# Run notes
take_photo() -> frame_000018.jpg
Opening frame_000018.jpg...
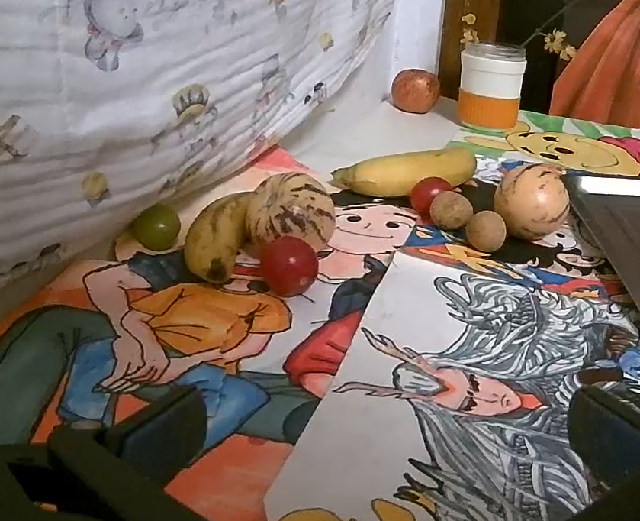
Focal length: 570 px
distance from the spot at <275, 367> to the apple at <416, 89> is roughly 55.3 cm
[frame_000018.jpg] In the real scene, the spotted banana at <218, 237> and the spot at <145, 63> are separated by 9.6 cm, point to point.
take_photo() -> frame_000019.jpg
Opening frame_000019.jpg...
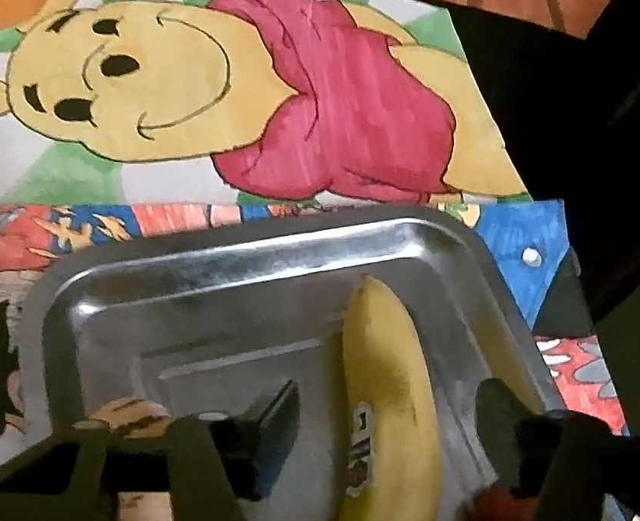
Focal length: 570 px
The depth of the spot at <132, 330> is 21.4 cm.
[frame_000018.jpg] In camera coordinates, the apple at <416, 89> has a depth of 70.5 cm.
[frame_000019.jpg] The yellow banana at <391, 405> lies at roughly 18.7 cm from the camera.
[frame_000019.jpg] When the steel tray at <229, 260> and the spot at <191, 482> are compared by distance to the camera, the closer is the spot at <191, 482>.
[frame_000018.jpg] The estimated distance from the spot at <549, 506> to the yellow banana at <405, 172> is 30.3 cm.
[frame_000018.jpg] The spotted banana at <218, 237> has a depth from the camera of 29.1 cm.
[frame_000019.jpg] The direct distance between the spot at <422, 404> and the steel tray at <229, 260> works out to 9.7 cm.
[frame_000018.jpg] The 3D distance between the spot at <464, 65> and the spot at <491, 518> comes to 60.4 cm.
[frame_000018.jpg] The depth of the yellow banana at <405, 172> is 42.7 cm.
